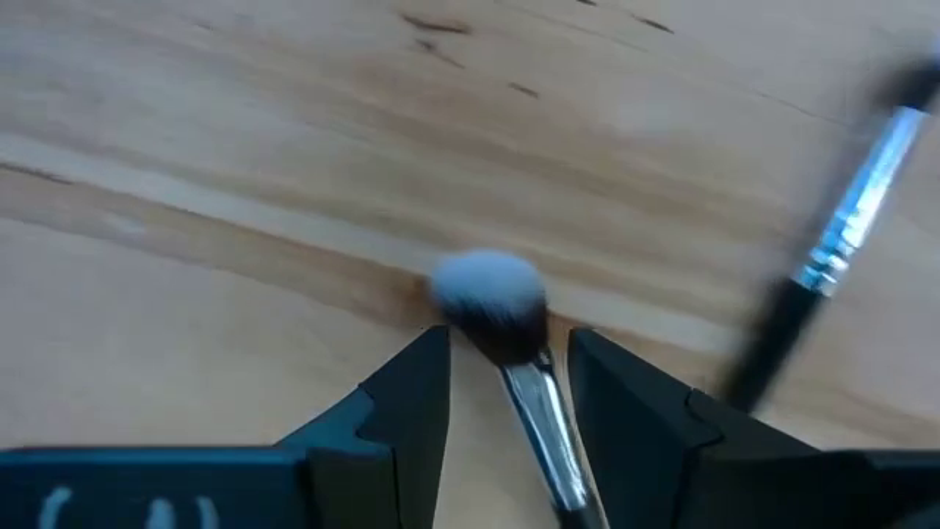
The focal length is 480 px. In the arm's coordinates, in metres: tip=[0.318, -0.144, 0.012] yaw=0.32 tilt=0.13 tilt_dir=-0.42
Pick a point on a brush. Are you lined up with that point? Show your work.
Brush: pixel (505, 331)
Where the gripper would land: (517, 353)
Error right in the picture ~ -0.003 m
Error up in the picture ~ 0.009 m
Picture right, in the arm's axes = (cos(yaw), sin(yaw)) = (cos(0.32), sin(0.32)) = (0.949, 0.315)
Picture up, in the arm's axes = (-sin(yaw), cos(yaw)) = (-0.315, 0.949)
Move = error right * picture right + error up * picture up = -0.003 * (0.949, 0.315) + 0.009 * (-0.315, 0.949) = (-0.006, 0.008) m
Goal = tip + move = (0.318, -0.144) + (-0.006, 0.008) = (0.312, -0.136) m
Distance to move = sqrt((-0.006)**2 + 0.008**2) = 0.010 m
Lined up (within 0.02 m)? 0.010 < 0.02, so yes
